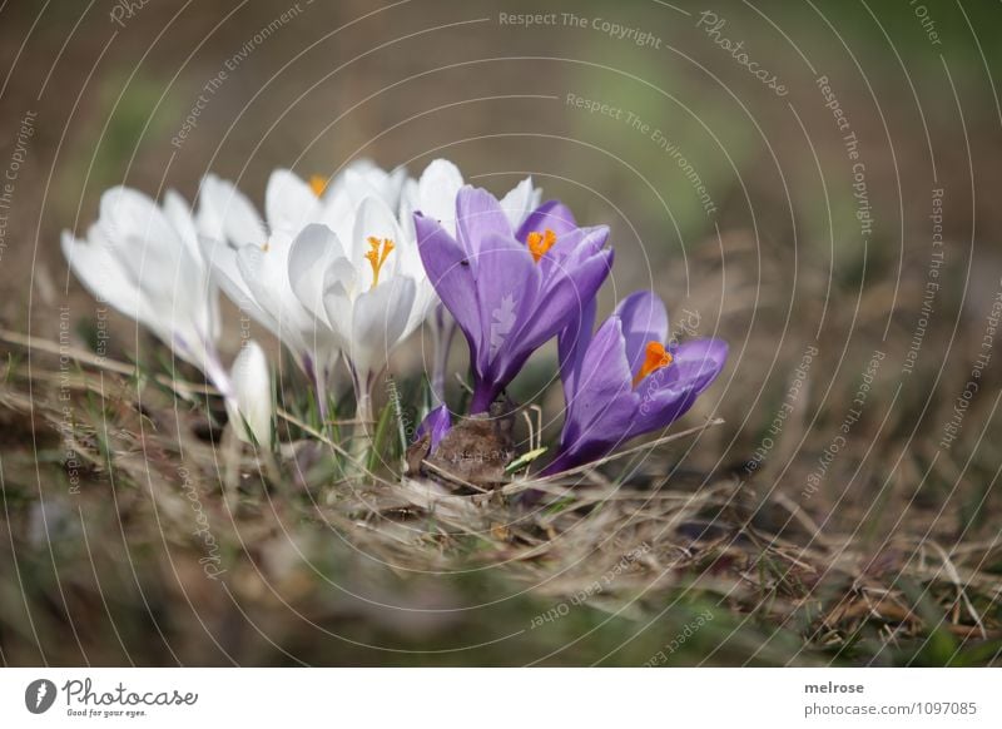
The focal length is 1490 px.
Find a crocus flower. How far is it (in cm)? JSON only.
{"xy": [362, 283], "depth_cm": 35.4}
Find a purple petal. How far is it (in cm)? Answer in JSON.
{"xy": [601, 395], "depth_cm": 35.3}
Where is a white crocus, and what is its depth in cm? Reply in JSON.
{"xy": [444, 212], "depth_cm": 36.1}
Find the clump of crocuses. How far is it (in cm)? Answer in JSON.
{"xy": [393, 289], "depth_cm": 34.8}
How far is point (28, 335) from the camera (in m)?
0.42
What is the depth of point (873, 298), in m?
0.53
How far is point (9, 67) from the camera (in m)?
0.50
